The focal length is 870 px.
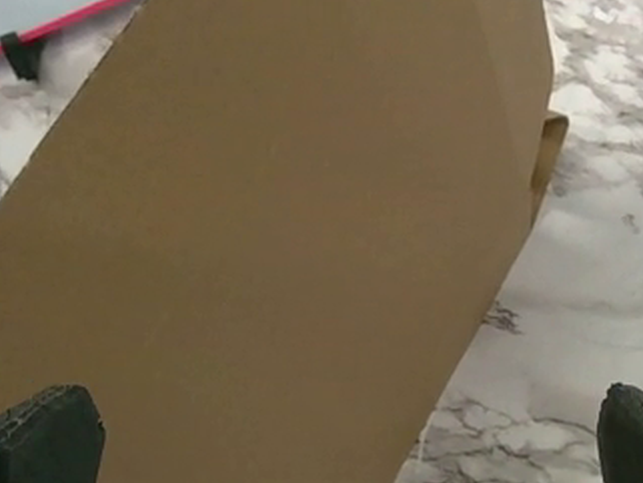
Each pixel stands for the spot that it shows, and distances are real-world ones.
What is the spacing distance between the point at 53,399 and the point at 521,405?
0.330m

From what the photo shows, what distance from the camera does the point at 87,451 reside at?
144mm

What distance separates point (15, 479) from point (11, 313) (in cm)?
8.6

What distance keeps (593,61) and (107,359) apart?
371 mm

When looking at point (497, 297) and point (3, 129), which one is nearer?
point (497, 297)

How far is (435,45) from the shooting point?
0.972 ft

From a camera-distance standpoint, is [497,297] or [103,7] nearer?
[497,297]

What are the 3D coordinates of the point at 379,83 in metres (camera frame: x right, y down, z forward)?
(0.019, -0.050, 0.278)

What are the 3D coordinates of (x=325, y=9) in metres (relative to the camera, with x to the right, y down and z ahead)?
(0.002, -0.064, 0.243)

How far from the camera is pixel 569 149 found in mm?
479

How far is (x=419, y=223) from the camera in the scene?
1.114ft

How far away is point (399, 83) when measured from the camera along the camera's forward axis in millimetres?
287

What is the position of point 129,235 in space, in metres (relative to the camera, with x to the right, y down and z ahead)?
(-0.047, -0.001, 0.216)

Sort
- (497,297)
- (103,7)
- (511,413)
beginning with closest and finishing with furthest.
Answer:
(511,413) → (497,297) → (103,7)

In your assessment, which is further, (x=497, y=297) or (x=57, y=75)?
(x=57, y=75)

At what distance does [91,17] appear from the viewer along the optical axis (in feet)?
2.115

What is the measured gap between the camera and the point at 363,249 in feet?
1.025

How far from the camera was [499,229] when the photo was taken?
1.371 feet

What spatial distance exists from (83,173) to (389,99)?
0.393 ft

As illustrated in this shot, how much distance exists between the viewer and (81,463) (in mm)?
141

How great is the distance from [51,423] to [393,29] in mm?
181

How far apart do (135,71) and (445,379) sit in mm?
283

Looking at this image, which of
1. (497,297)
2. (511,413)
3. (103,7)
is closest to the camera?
(511,413)
